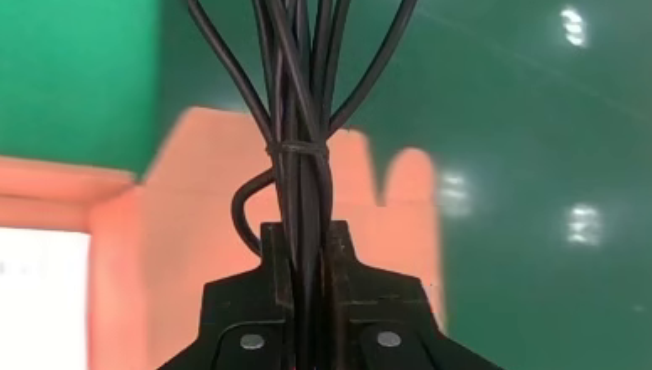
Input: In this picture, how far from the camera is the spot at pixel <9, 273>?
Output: 38.5 cm.
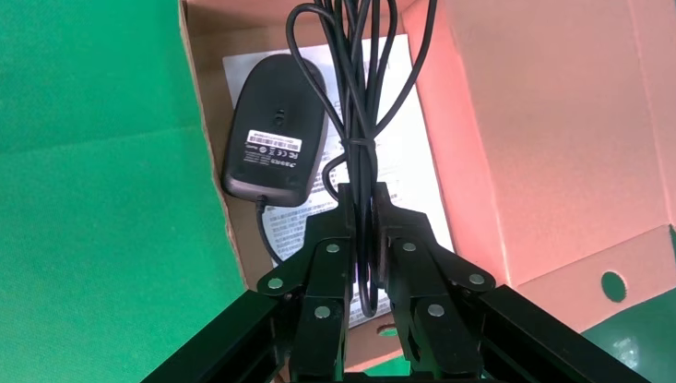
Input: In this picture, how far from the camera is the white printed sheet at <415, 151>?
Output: 33.0 cm.
